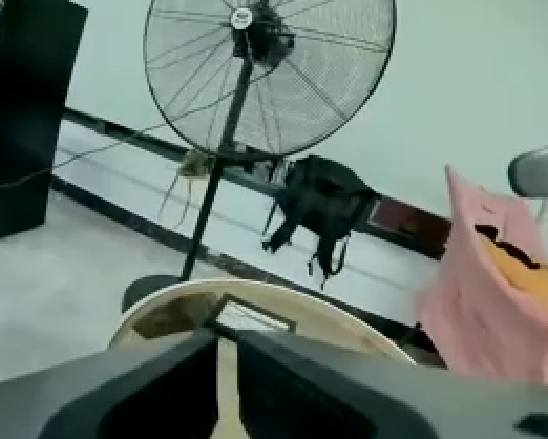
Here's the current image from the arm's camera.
Where along the depth axis is the black cabinet at (9,103), counting from the camera in m? No need to be exact. Tell me briefly.
Answer:
That's 0.9 m.
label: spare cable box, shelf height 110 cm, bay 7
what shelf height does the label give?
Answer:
110 cm
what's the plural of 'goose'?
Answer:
geese
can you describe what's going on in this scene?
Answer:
it's a tilted view of a room with pale walls, a big standing fan and a dark backpack hanging by the wall. a round light-colored surface sits in front of the gripper, with pink fabric off to the right and a tall black object on the left.
Is the camera more than 0.4 m away from the tall floor fan at (269,30)?
Answer:
Yes.
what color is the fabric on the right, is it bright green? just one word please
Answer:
pink
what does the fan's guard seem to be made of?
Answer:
it looks like thin metal wire.
